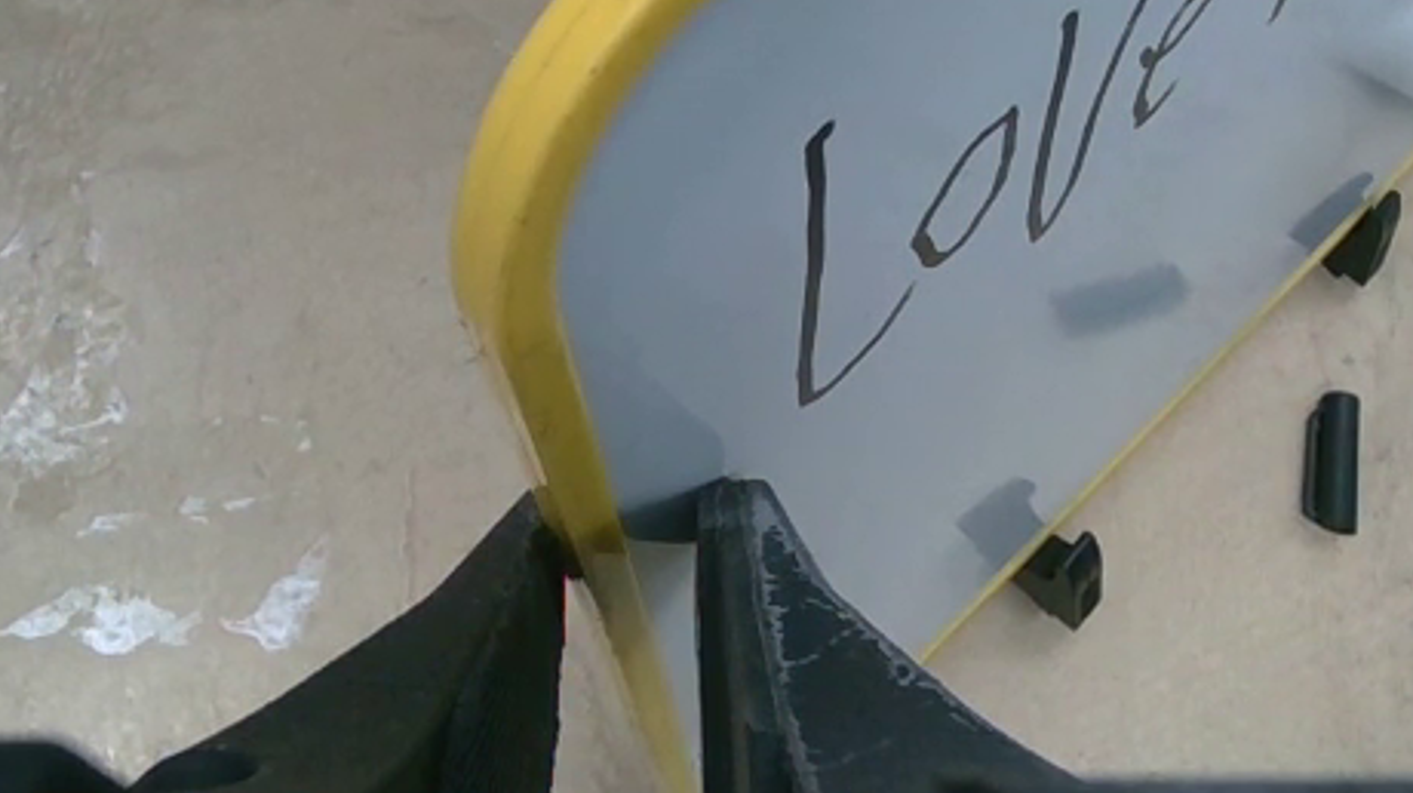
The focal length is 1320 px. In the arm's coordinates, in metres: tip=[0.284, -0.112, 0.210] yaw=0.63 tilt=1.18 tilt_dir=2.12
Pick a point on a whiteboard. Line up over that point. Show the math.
Whiteboard: pixel (969, 90)
Spot straight below the gripper: (653, 502)
Error right in the image ~ 0.023 m
Error up in the image ~ 0.033 m
Image right, in the arm's axes = (cos(yaw), sin(yaw)) = (cos(0.63), sin(0.63)) = (0.808, 0.589)
Image up, in the arm's axes = (-sin(yaw), cos(yaw)) = (-0.589, 0.808)
Move = error right * image right + error up * image up = 0.023 * (0.808, 0.589) + 0.033 * (-0.589, 0.808) = (-0.001, 0.040) m
New position = tip + move = (0.284, -0.112) + (-0.001, 0.040) = (0.283, -0.072) m
Distance to move = sqrt((-0.001)**2 + 0.040**2) = 0.040 m
Lined up before the move (within 0.02 m)? 0.040 >= 0.02, so no
